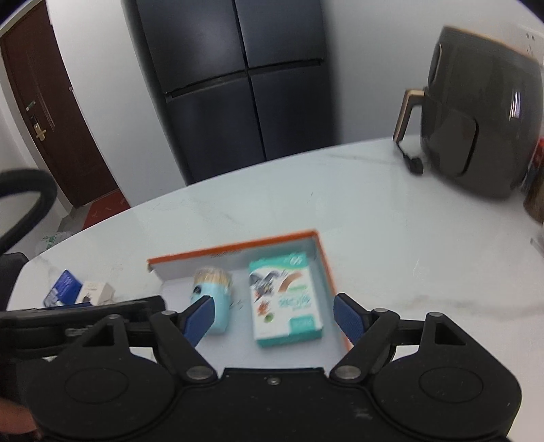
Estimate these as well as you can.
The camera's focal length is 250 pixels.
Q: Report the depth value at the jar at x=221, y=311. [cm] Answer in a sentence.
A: In camera coordinates, the jar at x=221, y=311 has a depth of 26.0 cm.
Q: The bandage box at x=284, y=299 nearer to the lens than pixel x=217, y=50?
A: Yes.
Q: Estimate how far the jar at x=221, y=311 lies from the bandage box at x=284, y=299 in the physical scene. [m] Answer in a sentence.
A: The bandage box at x=284, y=299 and the jar at x=221, y=311 sit about 0.068 m from each other.
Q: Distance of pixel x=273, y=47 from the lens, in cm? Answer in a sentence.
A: In this image, the depth of pixel x=273, y=47 is roughly 88.1 cm.
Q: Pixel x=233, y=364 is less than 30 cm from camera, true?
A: Yes.
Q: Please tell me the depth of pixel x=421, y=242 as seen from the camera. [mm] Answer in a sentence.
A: The distance from the camera to pixel x=421, y=242 is 304 mm.
